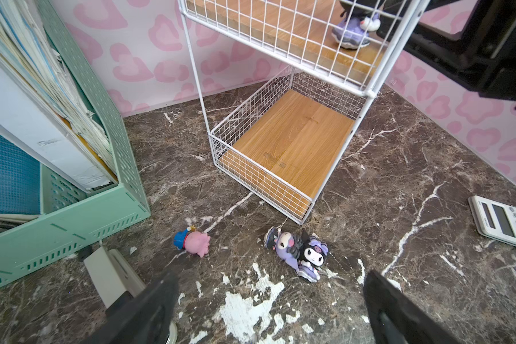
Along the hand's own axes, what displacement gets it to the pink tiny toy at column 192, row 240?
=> Shift 11.2 centimetres left, 12.3 centimetres down and 14.5 centimetres forward.
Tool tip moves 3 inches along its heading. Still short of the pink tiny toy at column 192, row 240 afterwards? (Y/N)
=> Y.
